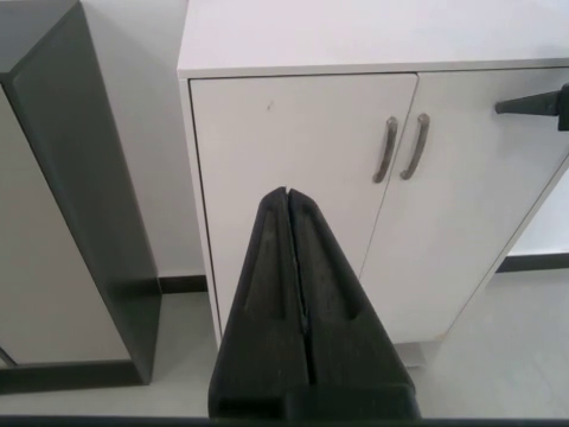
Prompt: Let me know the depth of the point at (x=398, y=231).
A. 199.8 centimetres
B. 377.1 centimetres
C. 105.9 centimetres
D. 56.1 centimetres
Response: D

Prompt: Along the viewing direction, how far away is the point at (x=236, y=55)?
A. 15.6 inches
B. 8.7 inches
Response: A

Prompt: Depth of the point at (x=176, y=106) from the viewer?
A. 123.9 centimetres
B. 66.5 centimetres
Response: B

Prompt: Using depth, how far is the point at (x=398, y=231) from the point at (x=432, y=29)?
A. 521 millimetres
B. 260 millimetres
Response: B

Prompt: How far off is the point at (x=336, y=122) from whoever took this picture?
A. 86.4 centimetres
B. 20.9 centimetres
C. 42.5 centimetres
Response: C

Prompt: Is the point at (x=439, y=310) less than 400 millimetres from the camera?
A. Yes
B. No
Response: B

